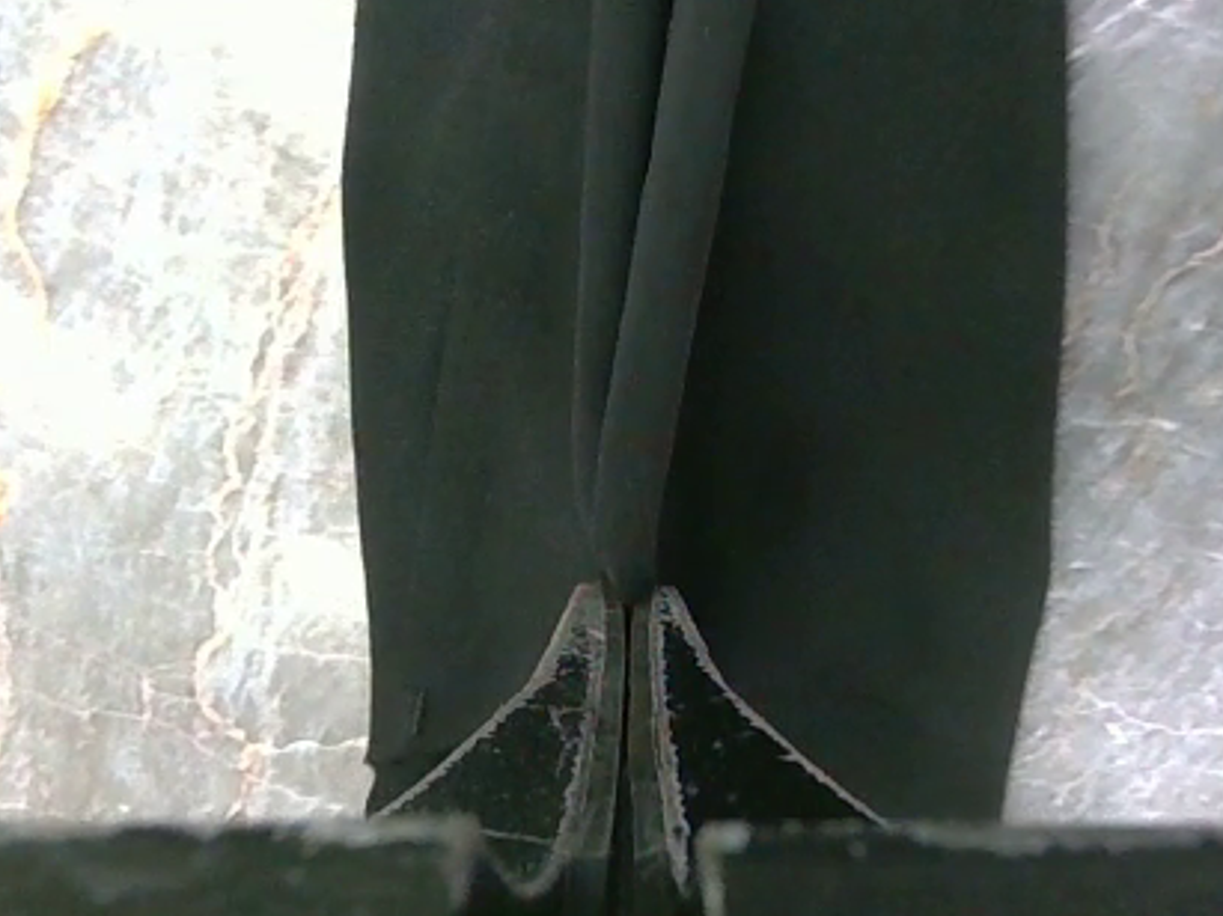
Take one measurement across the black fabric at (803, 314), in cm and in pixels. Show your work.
Physical span ~ 10.3 cm
Edges: (352, 305), (1060, 320)
Span in the image = sqrt((1060 - 352)**2 + (320 - 305)**2) = 708 px
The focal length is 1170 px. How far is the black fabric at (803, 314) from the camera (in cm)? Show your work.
Depth = focal length * physical span / span in the image = 1170 * 10.3 / 708 = 17.0 cm
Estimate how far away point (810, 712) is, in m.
0.189
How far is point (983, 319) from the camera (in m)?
0.165
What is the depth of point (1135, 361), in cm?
16.8
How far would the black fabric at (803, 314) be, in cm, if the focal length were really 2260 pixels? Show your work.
Depth = focal length * physical span / span in the image = 2260 * 10.3 / 708 = 32.9 cm
